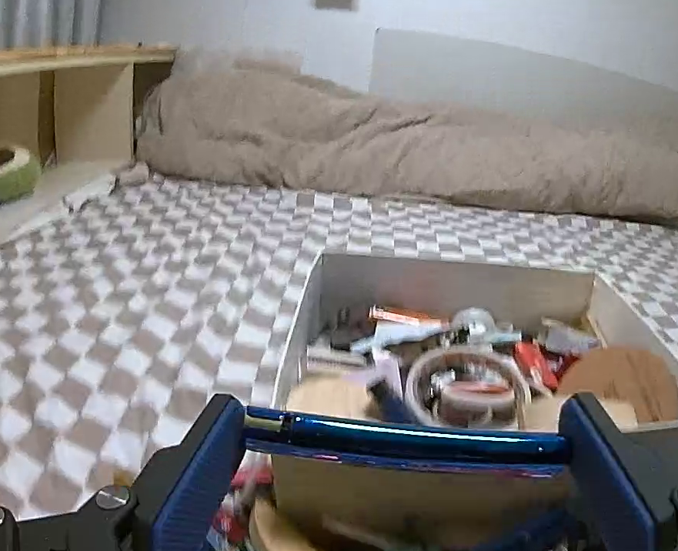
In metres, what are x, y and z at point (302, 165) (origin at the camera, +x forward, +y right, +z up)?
(1.067, -0.088, 0.252)

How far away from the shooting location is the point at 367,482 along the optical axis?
260 millimetres

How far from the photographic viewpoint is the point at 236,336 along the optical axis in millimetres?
533

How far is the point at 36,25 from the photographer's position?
92.6 centimetres

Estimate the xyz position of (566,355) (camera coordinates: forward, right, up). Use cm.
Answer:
(40.5, 21.3, -7.6)

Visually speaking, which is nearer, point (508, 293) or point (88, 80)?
point (508, 293)

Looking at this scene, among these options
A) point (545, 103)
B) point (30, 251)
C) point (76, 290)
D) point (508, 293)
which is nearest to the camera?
point (508, 293)

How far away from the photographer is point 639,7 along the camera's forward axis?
1088 millimetres

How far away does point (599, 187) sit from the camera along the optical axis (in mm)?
994

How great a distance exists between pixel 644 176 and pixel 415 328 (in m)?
0.919

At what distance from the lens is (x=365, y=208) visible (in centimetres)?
100.2

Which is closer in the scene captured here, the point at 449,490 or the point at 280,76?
the point at 449,490

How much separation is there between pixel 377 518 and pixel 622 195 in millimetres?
1035

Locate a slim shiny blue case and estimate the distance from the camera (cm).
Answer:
(404,434), 10.3 cm

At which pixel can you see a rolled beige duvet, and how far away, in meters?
(465, 163), 1.066 meters

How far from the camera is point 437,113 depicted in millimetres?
1160

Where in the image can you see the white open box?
(319, 302)

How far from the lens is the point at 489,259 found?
2.537 ft

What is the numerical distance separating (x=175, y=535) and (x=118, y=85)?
117.6cm

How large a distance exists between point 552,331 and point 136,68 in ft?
3.749

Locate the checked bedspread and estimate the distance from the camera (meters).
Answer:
[96, 302], 0.546 meters
